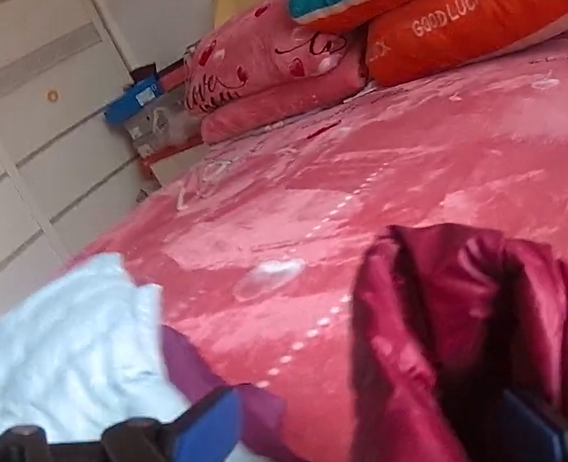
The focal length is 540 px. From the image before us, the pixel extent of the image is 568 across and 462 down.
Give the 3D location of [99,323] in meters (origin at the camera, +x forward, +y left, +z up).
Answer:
(0.263, 0.095, -0.045)

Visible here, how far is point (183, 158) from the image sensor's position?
6.650 feet

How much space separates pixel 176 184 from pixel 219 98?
0.322 metres

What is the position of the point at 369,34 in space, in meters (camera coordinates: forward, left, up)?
(1.101, -0.172, 0.425)

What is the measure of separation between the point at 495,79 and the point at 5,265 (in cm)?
196.5

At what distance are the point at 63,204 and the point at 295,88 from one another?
1415mm

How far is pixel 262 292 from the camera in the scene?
54.6 cm

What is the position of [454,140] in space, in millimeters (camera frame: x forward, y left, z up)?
(677, -220, 120)

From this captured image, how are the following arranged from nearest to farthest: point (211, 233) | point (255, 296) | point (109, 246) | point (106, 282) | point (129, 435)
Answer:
point (129, 435) → point (106, 282) → point (255, 296) → point (211, 233) → point (109, 246)

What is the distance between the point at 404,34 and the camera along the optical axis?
3.322 ft

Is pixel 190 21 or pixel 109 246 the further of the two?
pixel 190 21

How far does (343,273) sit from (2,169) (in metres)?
2.054

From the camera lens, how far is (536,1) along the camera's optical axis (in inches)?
31.05

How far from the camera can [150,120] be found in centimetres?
223.5

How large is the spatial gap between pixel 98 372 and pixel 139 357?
0.072ft

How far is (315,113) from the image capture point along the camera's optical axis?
1270 millimetres

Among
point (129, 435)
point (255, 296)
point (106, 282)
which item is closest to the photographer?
point (129, 435)

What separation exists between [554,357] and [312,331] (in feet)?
1.074

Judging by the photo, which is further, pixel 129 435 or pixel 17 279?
pixel 17 279

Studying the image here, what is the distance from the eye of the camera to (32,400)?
24.0 cm

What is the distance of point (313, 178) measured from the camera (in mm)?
809

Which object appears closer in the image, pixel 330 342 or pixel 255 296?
pixel 330 342

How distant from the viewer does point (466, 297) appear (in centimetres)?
13.7
